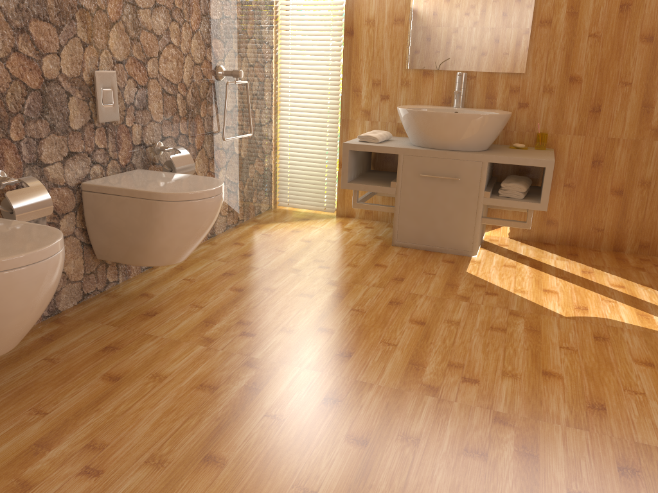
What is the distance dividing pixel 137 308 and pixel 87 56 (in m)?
1.01

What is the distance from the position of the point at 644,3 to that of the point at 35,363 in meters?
3.31

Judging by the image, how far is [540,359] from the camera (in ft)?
6.80

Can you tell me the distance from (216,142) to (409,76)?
126cm

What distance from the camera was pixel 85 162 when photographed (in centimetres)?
227

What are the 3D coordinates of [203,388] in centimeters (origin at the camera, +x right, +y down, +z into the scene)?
(-40, 45, 181)

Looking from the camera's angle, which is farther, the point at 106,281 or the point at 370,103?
the point at 370,103

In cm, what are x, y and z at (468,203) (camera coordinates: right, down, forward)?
(76, -24, 310)

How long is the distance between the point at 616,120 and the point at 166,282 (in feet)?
8.45

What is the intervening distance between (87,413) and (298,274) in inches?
52.3

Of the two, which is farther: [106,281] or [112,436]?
[106,281]

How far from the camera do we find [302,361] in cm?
199

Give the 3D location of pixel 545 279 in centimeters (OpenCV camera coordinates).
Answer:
(109, 17, 287)

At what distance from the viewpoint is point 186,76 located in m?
2.83

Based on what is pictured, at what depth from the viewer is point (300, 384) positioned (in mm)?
1849

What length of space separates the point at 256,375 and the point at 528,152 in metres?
2.07

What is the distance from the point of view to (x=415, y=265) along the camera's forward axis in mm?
3003

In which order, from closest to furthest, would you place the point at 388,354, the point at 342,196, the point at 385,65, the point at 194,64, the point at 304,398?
1. the point at 304,398
2. the point at 388,354
3. the point at 194,64
4. the point at 385,65
5. the point at 342,196

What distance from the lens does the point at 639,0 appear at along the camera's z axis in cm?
300

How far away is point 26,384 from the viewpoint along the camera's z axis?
1785 millimetres

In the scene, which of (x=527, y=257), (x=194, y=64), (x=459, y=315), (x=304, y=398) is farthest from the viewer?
(x=527, y=257)

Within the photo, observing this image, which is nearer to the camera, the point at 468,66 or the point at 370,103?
the point at 468,66

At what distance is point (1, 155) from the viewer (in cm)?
190
